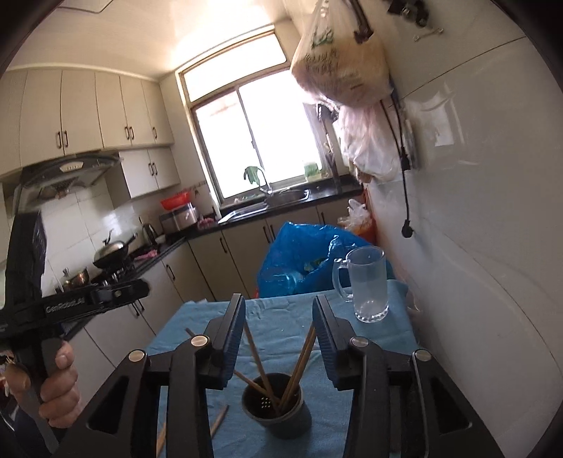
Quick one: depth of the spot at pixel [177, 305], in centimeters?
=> 146.8 cm from the camera.
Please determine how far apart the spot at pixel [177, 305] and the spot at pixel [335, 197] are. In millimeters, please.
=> My estimate is 1380 mm.
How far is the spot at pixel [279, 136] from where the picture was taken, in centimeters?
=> Somewhere near 187.4 cm.
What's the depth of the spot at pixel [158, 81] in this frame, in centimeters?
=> It's 166.7 cm away.
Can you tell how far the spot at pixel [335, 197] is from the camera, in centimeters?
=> About 137.7 cm.
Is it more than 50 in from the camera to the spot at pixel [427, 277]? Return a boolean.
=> false
